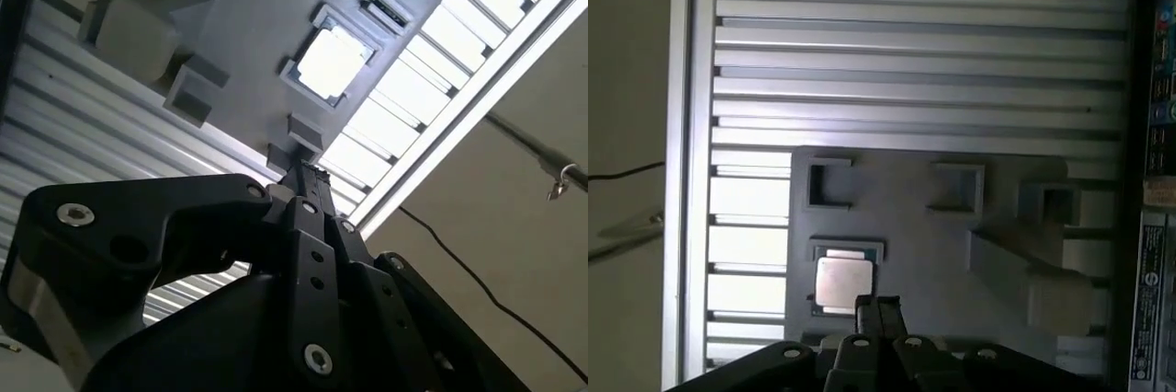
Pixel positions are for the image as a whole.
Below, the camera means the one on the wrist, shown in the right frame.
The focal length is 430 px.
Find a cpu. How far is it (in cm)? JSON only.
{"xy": [844, 282], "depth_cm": 32.5}
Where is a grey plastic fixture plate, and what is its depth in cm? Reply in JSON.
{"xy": [930, 233], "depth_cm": 33.8}
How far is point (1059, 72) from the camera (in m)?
0.338
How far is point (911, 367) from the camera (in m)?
0.101
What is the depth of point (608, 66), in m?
1.176
